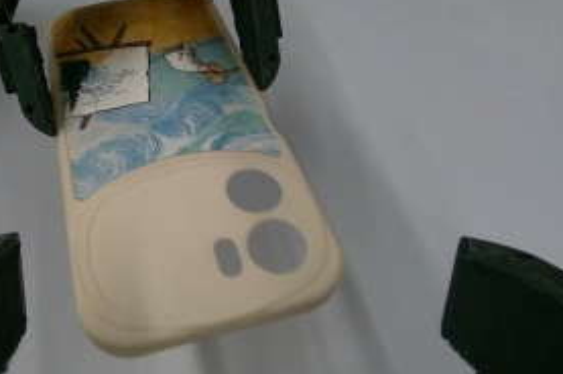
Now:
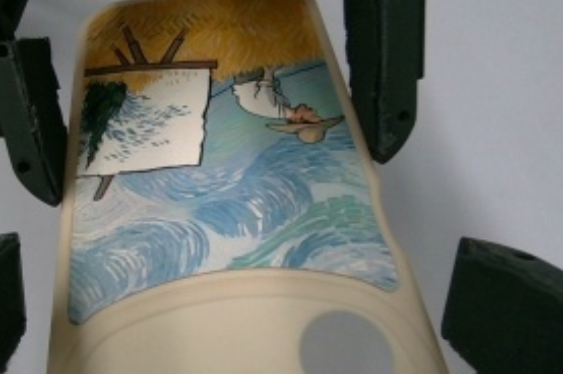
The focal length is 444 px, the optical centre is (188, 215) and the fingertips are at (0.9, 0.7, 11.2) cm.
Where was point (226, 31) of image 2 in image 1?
[154, 22]
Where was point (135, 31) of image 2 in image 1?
[88, 27]
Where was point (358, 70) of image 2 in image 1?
[243, 36]
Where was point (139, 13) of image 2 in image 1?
[89, 15]
